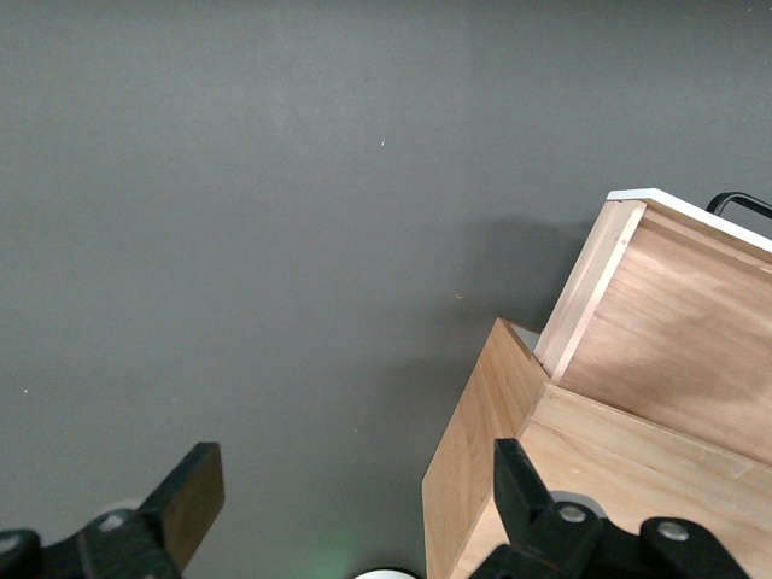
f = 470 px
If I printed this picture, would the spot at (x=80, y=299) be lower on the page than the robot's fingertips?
No.

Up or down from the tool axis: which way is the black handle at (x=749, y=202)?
Go up.

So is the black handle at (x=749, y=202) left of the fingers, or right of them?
Going by the photo, right.

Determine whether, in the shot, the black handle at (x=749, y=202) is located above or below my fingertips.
In the shot, the black handle at (x=749, y=202) is above the fingertips.

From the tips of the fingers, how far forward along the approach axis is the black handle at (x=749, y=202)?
Roughly 10in ahead of the tips.

